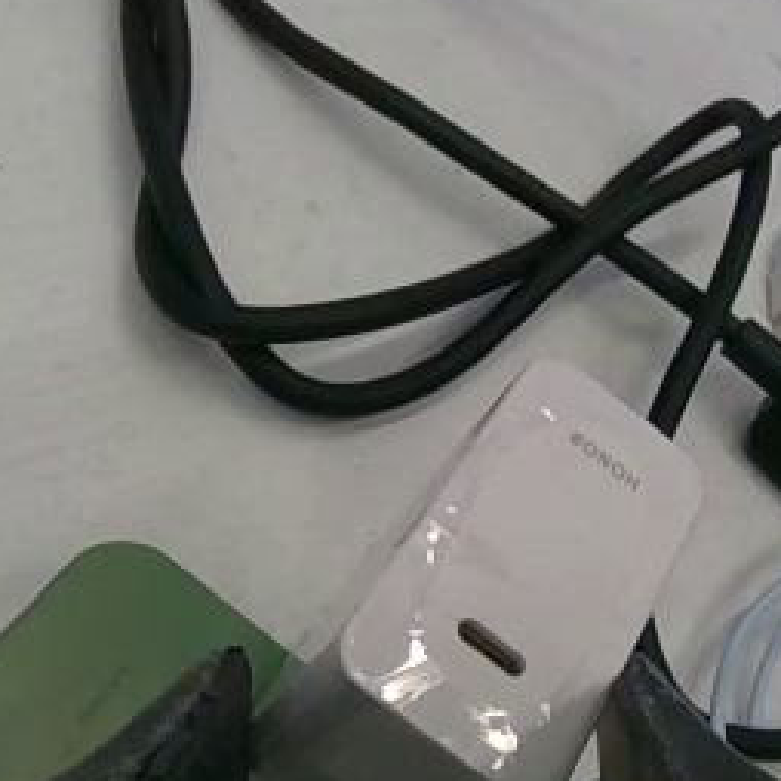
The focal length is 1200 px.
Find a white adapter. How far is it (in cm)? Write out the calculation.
Position in the image: (447, 714)
Opposite edges: (380, 579), (589, 735)
Apparent span = sqrt((589 - 380)^2 + (735 - 579)^2) = 261 px
Real span: about 2.8 cm
Distance from the camera = focal length * real span / apparent span = 1200 * 2.8 / 261 = 12.9 cm
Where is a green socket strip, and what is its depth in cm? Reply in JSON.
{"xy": [124, 622], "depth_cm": 17.0}
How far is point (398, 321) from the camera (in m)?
0.23
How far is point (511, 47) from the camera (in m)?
0.32
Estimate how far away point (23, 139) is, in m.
0.23
